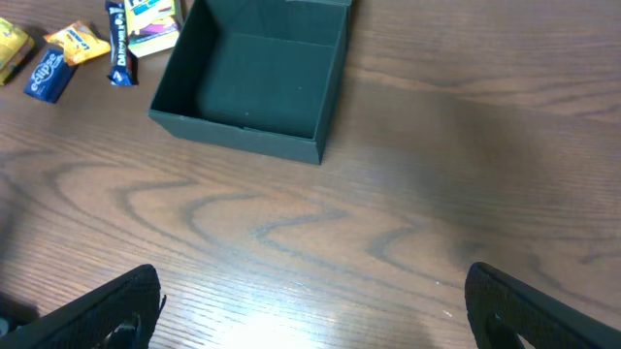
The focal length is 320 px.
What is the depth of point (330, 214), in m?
0.380
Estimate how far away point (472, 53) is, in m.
0.427
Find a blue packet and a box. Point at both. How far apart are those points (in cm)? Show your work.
Blue packet: at (52, 73), depth ≈ 44.9 cm
Box: at (246, 95), depth ≈ 43.6 cm
Offset in the image plane ≈ 28.5 cm
Depth offset = 44.9 − 43.6 = 1.3 cm
Distance = √(offset in the image plane² + depth offset²) = √(28.5² + 1.3²) = 28.5 cm
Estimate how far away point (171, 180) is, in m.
0.409
